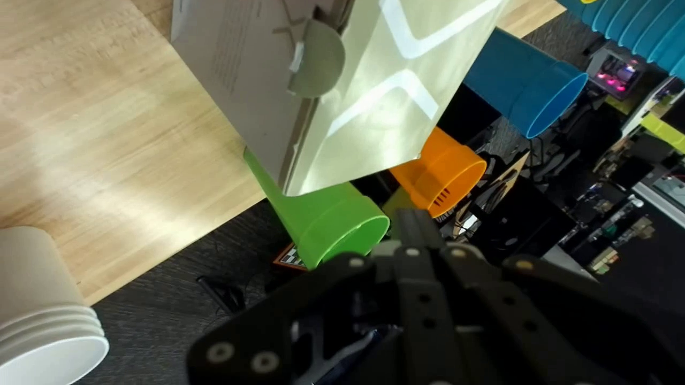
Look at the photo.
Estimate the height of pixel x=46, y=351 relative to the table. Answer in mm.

110

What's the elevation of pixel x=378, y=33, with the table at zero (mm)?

158

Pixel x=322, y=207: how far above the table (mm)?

114

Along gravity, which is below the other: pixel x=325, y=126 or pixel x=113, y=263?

pixel x=113, y=263

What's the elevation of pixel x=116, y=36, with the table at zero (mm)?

0

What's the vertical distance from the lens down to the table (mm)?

263

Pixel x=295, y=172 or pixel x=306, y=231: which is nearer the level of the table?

pixel x=306, y=231

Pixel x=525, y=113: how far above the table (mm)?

138

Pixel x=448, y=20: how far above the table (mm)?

159

